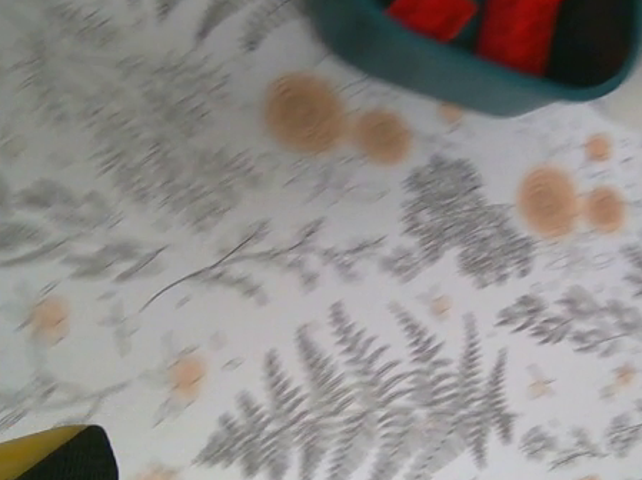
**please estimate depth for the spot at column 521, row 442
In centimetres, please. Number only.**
28.3

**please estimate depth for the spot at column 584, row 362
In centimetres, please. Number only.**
30.1

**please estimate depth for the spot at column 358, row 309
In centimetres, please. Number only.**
26.6

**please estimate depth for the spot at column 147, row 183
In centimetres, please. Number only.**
24.5

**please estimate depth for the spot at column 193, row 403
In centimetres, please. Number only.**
23.9

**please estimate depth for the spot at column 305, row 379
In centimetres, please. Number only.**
25.4

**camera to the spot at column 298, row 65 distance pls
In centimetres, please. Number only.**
27.2

